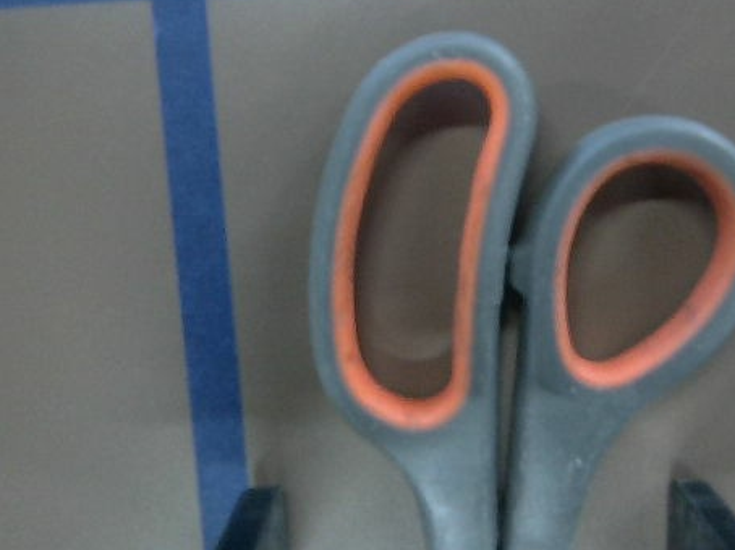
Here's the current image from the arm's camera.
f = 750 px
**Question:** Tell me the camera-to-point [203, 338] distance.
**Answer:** Around 14.7 centimetres.

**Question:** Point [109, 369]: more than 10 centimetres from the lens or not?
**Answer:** Yep.

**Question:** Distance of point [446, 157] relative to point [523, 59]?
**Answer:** I'd say 2.3 centimetres.

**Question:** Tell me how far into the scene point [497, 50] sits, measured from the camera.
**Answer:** Around 12.3 centimetres.

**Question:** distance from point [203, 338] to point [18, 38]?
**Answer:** Looks like 6.5 centimetres.

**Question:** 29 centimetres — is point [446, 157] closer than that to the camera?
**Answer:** Yep.

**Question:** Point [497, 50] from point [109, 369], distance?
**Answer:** I get 9.4 centimetres.

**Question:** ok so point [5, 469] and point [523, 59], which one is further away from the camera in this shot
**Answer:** Point [5, 469], I'd say.

